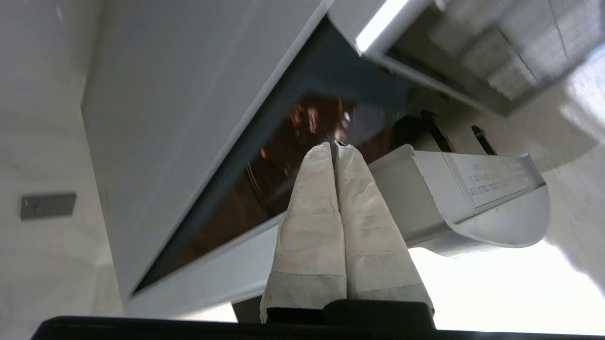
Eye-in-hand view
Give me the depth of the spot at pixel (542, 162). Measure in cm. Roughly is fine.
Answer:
I'd say 29 cm.
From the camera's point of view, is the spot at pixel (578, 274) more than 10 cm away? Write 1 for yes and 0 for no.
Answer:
1
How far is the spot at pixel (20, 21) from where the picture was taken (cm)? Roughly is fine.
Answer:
About 38 cm from the camera.
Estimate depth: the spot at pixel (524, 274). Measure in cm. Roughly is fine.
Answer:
I'd estimate 31 cm.
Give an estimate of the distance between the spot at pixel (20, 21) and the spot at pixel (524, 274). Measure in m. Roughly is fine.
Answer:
About 0.65 m apart.
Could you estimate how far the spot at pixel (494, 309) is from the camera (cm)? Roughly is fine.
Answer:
It's 33 cm away.
